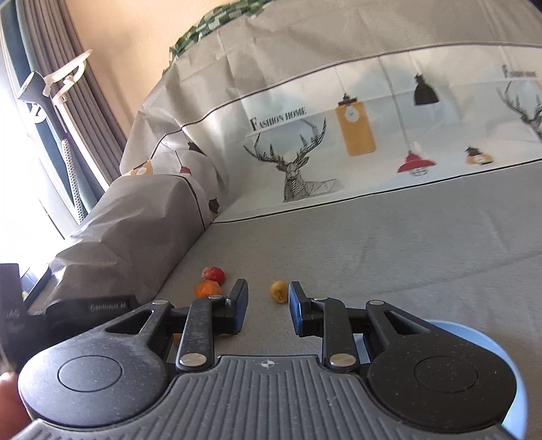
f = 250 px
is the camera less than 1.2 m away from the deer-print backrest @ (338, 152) Yes
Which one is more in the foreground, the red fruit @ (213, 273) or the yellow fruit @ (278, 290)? The yellow fruit.
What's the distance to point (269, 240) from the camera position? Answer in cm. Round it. 42 cm, roughly.
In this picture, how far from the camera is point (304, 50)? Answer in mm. About 435 mm from the camera.
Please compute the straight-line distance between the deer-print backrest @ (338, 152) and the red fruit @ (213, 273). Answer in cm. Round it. About 35 cm.
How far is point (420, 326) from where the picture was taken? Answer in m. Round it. It's roughly 0.07 m from the lens.
